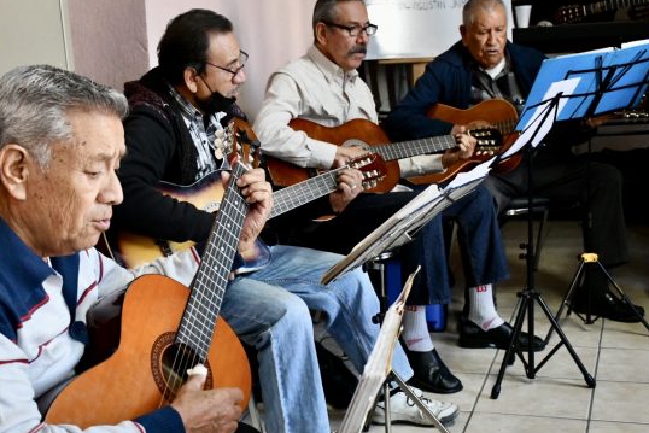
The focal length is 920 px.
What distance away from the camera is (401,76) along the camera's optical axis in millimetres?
5256

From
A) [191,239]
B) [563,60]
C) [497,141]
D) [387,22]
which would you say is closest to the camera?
[191,239]

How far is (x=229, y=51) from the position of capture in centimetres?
254

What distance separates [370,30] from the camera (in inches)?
145

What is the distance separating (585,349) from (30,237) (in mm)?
2516

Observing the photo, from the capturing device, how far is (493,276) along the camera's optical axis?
339 cm

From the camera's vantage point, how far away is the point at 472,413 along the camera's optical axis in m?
2.83

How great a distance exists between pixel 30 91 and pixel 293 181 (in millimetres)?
1764

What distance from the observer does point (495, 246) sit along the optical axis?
133 inches

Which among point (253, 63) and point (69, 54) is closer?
point (69, 54)

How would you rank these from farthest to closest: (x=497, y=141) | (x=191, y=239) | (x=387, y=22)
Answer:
(x=387, y=22) → (x=497, y=141) → (x=191, y=239)

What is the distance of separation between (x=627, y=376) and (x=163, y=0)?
6.47ft

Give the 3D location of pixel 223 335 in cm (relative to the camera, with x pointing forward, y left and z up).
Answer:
(166, 18, -22)

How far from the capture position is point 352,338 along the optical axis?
8.44 ft

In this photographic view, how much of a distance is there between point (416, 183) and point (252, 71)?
2.98 feet

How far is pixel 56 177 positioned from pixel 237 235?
58 cm

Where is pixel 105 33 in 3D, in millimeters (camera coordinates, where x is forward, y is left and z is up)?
(2874, 689, 577)

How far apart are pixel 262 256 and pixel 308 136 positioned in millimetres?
751

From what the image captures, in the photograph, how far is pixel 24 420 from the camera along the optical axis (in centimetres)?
115

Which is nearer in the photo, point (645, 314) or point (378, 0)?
point (645, 314)

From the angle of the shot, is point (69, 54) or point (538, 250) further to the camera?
point (538, 250)

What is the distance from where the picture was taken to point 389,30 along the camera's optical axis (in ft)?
15.9

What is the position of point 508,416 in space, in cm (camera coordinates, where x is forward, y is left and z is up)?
(279, -56, -61)
